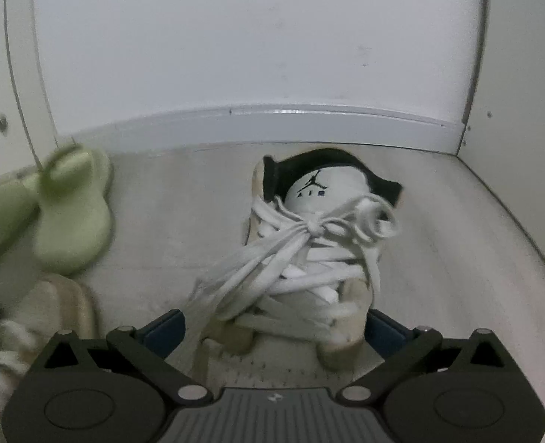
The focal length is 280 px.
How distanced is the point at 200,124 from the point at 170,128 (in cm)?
5.0

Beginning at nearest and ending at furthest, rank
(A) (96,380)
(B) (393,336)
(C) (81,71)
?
(A) (96,380) < (B) (393,336) < (C) (81,71)

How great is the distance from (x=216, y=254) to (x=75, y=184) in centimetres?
22.2

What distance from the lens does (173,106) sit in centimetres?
38.2

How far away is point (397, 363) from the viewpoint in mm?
62

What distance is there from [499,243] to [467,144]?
0.721 ft

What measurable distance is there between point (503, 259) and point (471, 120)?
0.270 m

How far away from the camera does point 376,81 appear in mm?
364

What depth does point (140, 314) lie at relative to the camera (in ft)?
0.622

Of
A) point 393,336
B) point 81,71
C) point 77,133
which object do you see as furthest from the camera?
point 77,133

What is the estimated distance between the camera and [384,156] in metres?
0.401

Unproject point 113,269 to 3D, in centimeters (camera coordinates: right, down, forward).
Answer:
(-14.7, 4.2, 22.1)

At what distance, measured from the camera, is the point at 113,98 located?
0.360m

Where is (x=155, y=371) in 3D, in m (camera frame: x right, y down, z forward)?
(-0.031, 0.038, 0.059)

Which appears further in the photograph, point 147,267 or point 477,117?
point 477,117

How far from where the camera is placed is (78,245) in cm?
22.6

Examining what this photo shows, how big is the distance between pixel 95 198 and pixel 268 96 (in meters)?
0.277

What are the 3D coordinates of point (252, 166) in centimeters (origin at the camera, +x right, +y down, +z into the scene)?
(-2.6, -7.2, 35.8)

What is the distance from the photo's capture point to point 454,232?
0.278 metres

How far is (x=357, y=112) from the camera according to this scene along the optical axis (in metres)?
0.397

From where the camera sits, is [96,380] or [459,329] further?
[459,329]

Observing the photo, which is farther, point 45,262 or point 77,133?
point 77,133

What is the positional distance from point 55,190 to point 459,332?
0.474 metres
